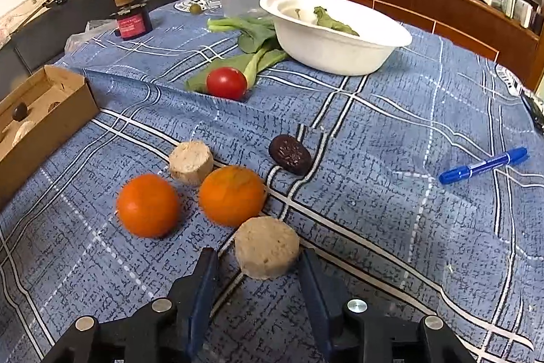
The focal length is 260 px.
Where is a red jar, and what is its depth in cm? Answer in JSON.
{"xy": [132, 21], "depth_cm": 33.9}
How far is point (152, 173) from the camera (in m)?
0.164
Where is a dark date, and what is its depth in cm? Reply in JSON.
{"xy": [289, 154], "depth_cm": 15.3}
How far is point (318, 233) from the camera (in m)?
0.130
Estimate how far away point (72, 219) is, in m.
0.147
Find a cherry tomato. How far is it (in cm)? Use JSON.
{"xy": [227, 83], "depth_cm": 19.1}
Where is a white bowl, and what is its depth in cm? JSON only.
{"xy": [363, 57], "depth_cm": 19.3}
